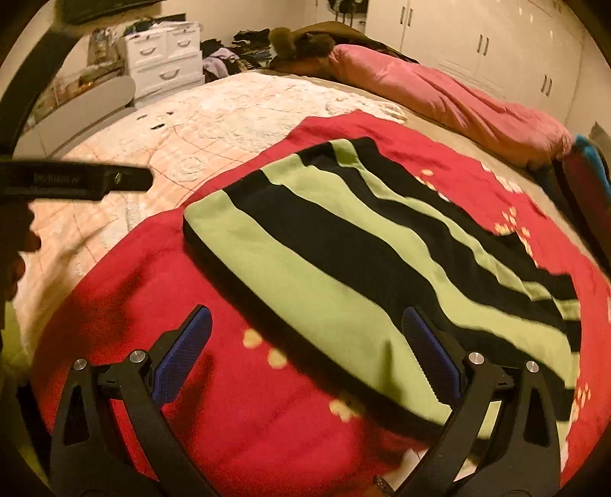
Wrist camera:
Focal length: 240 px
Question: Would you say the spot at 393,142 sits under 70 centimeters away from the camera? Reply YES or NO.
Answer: YES.

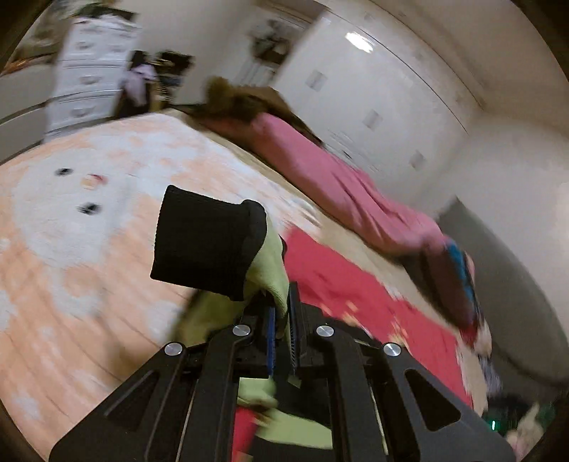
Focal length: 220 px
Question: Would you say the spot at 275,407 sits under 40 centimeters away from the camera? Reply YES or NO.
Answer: YES.

